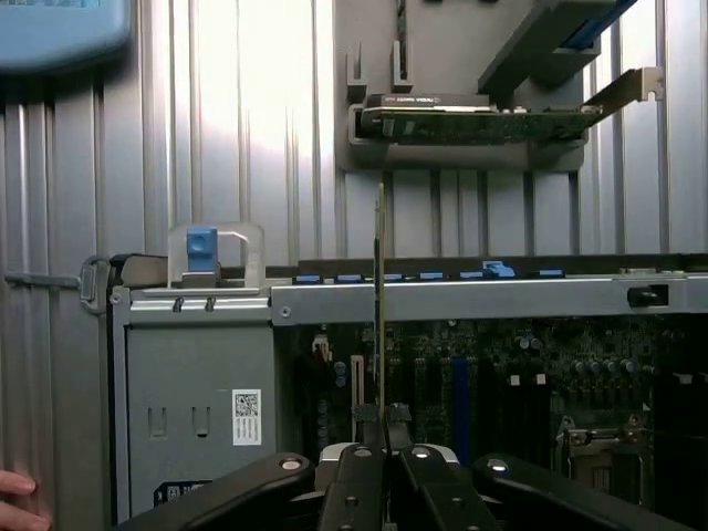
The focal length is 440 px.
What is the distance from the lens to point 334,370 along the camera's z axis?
1.114 ft

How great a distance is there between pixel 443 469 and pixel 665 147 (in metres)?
0.402

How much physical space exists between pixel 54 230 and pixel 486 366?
1.201ft

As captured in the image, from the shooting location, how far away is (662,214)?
371 mm

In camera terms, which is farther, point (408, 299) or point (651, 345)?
point (651, 345)

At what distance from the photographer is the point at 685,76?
37.3 cm

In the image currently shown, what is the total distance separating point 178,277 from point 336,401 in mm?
174

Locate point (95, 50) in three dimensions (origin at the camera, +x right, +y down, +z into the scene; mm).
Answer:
(-192, -165, 321)

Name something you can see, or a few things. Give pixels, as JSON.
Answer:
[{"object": "ram", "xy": [382, 300]}]

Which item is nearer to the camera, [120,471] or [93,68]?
[120,471]

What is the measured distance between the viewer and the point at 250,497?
8.4cm

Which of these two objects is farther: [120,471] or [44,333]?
[44,333]

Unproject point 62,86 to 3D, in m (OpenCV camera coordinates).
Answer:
(-0.239, -0.152, 0.355)

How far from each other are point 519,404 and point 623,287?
6.94 inches

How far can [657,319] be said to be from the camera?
0.350 meters

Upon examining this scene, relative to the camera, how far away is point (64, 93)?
35.6 centimetres

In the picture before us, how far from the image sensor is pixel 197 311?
7.55 inches

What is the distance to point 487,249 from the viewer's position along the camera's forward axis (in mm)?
365
